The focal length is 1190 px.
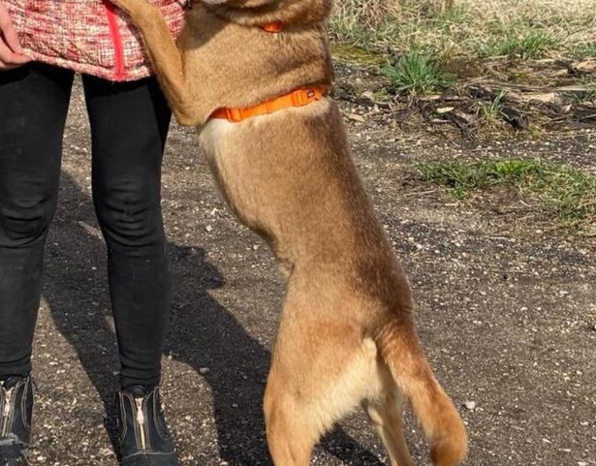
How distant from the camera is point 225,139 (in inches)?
130

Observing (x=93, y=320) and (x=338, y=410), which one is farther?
(x=93, y=320)

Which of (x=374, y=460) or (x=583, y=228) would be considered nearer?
(x=374, y=460)

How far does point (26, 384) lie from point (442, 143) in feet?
10.5

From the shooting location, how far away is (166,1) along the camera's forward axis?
315 cm

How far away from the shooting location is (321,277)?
10.1ft

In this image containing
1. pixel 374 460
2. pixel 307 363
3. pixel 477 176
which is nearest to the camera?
pixel 307 363

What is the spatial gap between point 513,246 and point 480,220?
11.6 inches

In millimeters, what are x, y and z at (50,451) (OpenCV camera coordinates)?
(-744, 659, 3592)

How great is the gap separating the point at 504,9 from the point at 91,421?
4.82 meters

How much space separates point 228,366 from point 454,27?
12.8ft

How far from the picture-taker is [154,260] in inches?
131

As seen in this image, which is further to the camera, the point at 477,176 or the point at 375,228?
the point at 477,176

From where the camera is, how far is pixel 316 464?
3.59 meters

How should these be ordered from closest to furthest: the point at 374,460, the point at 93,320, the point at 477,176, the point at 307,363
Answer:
the point at 307,363 → the point at 374,460 → the point at 93,320 → the point at 477,176

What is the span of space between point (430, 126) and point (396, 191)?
0.81 m

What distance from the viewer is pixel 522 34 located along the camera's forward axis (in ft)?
24.1

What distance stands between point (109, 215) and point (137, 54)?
17.7 inches

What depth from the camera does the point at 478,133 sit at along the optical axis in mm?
6217

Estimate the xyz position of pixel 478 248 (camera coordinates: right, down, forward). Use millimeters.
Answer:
(769, 66, 5107)

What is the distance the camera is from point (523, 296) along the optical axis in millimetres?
4729

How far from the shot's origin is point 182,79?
3163 mm

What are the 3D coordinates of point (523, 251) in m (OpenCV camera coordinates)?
(0.96, 0.08, 5.08)
